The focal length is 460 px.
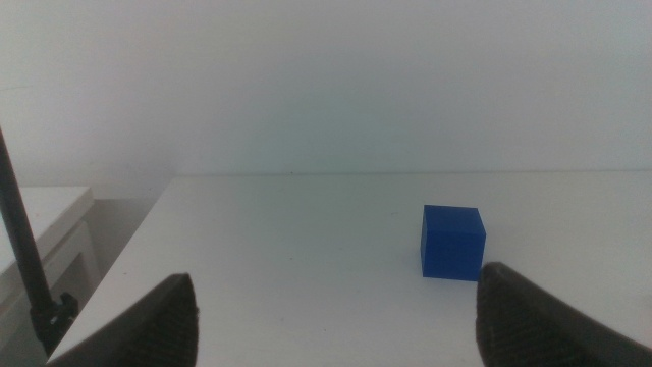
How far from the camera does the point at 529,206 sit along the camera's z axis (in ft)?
1.828

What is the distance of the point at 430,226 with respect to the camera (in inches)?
16.23

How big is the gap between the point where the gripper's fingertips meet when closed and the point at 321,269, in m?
0.332

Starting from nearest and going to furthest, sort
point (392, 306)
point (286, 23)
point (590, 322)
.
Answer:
point (590, 322), point (392, 306), point (286, 23)

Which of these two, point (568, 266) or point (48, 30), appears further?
point (48, 30)

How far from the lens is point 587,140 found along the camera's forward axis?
62.3 centimetres

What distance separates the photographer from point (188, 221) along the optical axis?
540 millimetres

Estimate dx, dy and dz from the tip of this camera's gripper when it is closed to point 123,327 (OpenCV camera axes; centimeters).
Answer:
(-4.3, -0.3, -3.0)

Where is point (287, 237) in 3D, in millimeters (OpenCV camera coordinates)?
(-41, 58, 505)

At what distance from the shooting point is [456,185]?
2.015 ft

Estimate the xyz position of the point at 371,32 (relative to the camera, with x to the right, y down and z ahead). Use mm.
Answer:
(56, -186, 568)

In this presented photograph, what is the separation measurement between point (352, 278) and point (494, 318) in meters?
0.332

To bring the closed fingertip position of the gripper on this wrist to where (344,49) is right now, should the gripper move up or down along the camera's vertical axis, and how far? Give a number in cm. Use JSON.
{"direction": "up", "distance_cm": 19.9}

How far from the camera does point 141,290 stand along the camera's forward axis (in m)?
0.424

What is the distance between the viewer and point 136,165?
64.4 cm

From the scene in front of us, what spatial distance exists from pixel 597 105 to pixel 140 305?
652 mm

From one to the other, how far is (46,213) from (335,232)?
1.132 feet

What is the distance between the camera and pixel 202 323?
38.2 centimetres

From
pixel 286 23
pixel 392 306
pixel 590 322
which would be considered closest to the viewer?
pixel 590 322

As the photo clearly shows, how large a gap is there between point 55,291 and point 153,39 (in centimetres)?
32.3

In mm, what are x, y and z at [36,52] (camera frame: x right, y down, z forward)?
(-361, -164, 578)

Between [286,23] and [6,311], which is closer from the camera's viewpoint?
[6,311]

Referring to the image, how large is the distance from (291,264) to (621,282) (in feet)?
0.996

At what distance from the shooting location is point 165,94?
23.69 inches

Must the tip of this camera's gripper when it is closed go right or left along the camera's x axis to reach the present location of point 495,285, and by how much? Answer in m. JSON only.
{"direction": "right", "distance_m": 0.035}

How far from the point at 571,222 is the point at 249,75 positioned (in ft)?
1.380

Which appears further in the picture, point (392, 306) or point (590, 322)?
point (392, 306)
